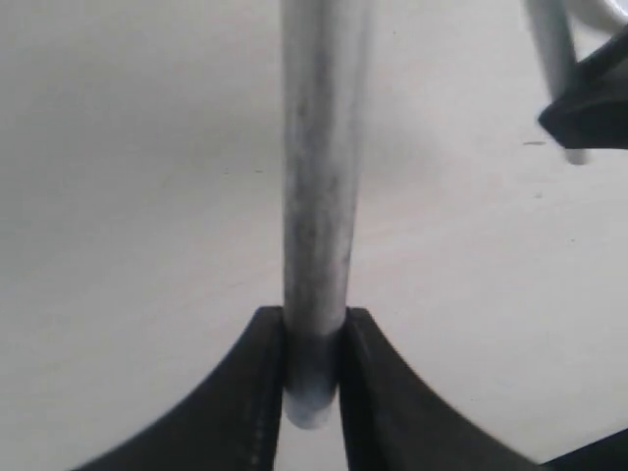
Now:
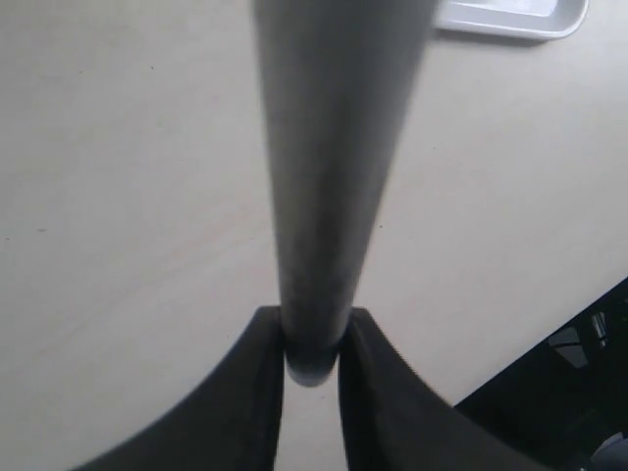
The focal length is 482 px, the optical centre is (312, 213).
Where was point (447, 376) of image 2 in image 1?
[595, 409]
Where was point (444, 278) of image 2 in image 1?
[620, 308]
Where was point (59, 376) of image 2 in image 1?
[237, 314]
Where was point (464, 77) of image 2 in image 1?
out of view
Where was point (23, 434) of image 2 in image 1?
[192, 361]
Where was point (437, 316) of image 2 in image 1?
[602, 346]
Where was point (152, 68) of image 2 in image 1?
[396, 29]
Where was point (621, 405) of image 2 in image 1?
out of view
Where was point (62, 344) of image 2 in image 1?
[247, 285]
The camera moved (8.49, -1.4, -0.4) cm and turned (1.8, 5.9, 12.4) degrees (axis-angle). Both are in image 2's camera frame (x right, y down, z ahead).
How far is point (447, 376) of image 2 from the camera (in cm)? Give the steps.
Match in image 1: (595, 409)
Lens distortion: small
Without the rotation = (595, 409) rotated by (-1.8, -5.9, -12.4) degrees = (569, 358)
Disparity in x = 569 - 447 = 122 px
Pixels from centre = 569 - 312 = 257 px
Depth = (focal length · move right - pixels from centre · move ahead) / disparity = (482 · 8.49 - 257 · (-0.4)) / 122 = (4092.18 - (-102.8)) / 122 = 4194.98 / 122 = 34.4 cm
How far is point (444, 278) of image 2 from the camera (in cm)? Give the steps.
Match in image 1: (620, 308)
Lens distortion: small
Without the rotation = (620, 308) rotated by (-1.8, -5.9, -12.4) degrees = (569, 258)
Disparity in x = 569 - 444 = 125 px
Pixels from centre = 569 - 312 = 257 px
Depth = (focal length · move right - pixels from centre · move ahead) / disparity = (482 · 8.49 - 257 · (-0.4)) / 125 = (4092.18 - (-102.8)) / 125 = 4194.98 / 125 = 33.6 cm
